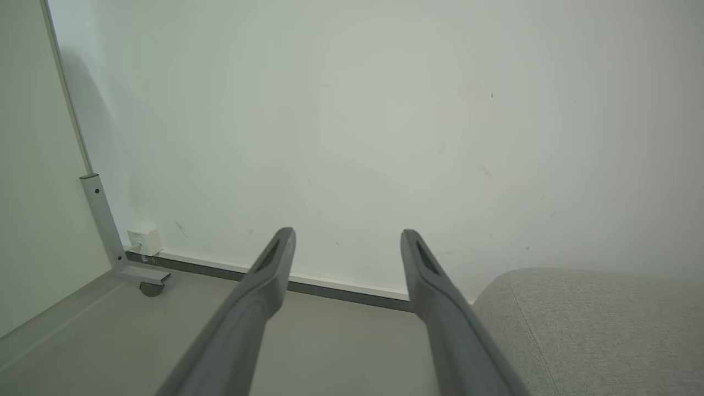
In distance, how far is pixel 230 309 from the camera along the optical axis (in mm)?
73

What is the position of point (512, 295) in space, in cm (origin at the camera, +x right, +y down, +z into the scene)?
(23.7, 11.2, 39.1)

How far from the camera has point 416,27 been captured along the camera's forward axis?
1.694 ft

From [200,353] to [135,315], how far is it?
3.108 feet

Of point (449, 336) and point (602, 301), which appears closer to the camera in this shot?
point (449, 336)

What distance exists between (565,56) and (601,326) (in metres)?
0.47

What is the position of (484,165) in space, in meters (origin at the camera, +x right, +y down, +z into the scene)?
(0.291, -0.118, 0.588)

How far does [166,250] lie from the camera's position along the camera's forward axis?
3.080 ft

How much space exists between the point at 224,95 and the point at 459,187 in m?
0.61

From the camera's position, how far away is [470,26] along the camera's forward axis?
1.623 ft

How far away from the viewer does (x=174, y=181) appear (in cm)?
81.1

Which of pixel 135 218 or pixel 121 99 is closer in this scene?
pixel 121 99

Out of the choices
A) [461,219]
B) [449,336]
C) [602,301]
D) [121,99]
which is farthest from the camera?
[121,99]

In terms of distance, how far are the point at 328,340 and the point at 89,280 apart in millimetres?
711

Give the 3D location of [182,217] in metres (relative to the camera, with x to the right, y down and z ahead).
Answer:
(-0.543, -0.005, 0.860)

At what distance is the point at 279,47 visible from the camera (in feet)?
1.94

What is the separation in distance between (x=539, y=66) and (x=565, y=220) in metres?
0.33

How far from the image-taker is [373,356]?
65.7cm

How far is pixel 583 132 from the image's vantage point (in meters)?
0.52

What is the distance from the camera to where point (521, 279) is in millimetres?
411

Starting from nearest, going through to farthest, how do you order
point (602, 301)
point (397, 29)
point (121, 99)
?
point (602, 301)
point (397, 29)
point (121, 99)

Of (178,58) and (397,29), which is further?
(178,58)

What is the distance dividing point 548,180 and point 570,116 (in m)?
0.13
